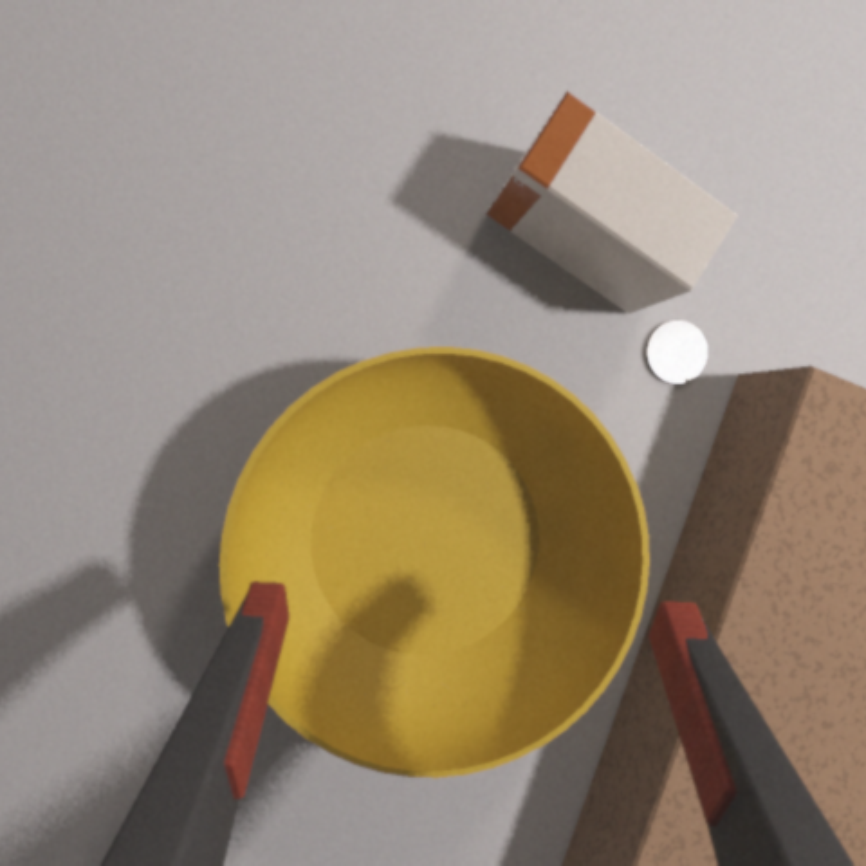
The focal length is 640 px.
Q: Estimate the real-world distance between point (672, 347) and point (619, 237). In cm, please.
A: about 5.4 cm
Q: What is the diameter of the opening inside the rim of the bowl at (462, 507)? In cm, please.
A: about 10.7 cm
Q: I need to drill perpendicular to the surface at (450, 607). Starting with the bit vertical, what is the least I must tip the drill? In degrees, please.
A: about 0 deg
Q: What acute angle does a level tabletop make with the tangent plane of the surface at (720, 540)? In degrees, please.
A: about 90 deg
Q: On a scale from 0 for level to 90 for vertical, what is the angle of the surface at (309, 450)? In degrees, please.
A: about 45 deg
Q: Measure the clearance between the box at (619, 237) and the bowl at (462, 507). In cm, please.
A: about 3.9 cm
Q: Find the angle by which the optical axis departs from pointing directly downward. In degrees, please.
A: about 8 deg
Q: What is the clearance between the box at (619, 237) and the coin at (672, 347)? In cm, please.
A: about 1.0 cm
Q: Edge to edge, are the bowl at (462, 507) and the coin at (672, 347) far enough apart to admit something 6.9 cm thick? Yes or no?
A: no
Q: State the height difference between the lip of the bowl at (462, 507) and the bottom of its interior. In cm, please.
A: about 3.1 cm
